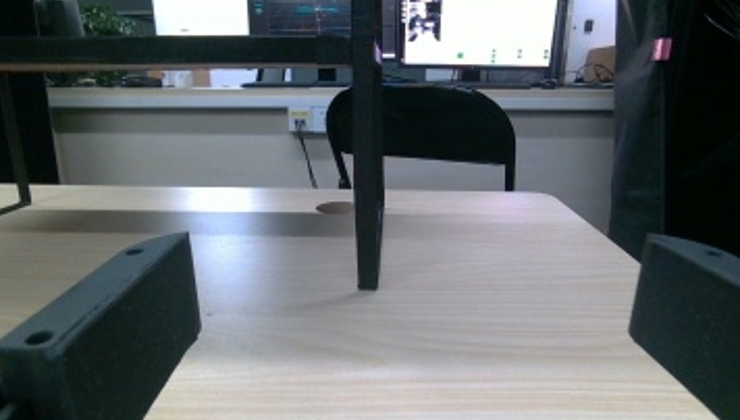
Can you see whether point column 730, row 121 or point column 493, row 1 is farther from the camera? The more distant is point column 493, row 1.
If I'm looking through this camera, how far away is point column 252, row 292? The camera is 1.0 ft from point column 252, row 292.
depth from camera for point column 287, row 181 Its depth is about 5.5 ft.
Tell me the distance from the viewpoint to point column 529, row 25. It's about 5.7 ft away.
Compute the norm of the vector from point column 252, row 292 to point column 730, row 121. Straight line: 4.6 ft.
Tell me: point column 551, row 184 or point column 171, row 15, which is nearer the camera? It's point column 551, row 184.
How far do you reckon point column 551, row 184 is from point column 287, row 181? About 3.1 ft apart.
